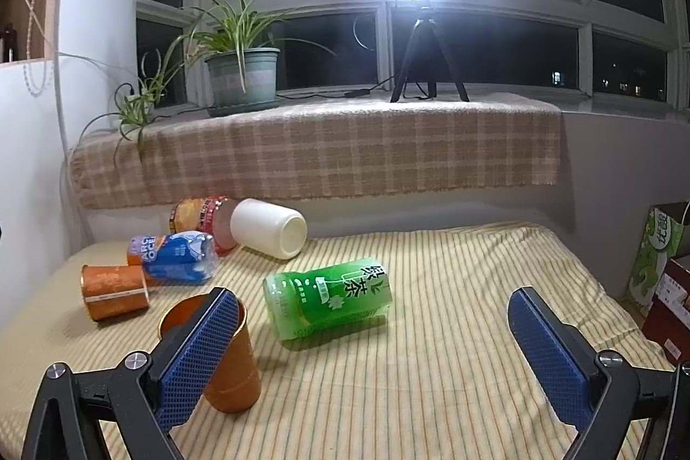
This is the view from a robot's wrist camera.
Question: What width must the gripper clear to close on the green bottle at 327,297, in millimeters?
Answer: About 56mm across.

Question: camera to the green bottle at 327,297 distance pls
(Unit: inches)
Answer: It's about 11.3in away.

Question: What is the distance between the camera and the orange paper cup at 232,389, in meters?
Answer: Depth: 0.199m.

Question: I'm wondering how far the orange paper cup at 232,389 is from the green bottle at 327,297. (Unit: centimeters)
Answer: About 12.1cm.

